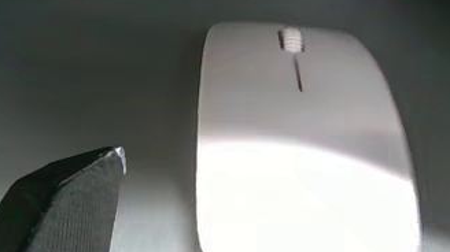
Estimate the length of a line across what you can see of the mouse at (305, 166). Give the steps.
Actual size ≈ 5.5 cm
Opposite edges: (196, 166), (412, 166)
Apparent size = 412 − 196 = 216 px
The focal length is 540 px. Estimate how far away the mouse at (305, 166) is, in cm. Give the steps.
Distance = focal length × actual size / apparent size = 540 × 5.5 / 216 = 13.8 cm
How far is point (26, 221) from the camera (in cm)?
6.9
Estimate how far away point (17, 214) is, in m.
0.071
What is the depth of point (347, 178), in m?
0.134
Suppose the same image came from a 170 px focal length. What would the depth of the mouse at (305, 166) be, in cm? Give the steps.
Distance = focal length × actual size / apparent size = 170 × 5.5 / 216 = 4.3 cm
